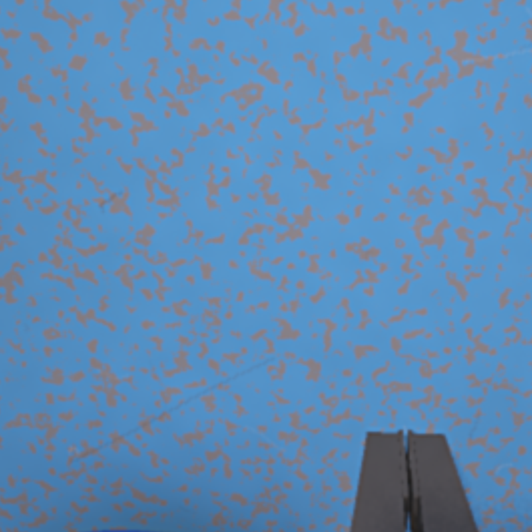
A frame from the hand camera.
left-right and up-down from the tool axis to the surface at (87,251) = 76 millimetres left, 41 millimetres up.
the surface at (249,406) left/right from fingers = 40 millimetres left.
the surface at (249,406) observed depth = 159 millimetres.
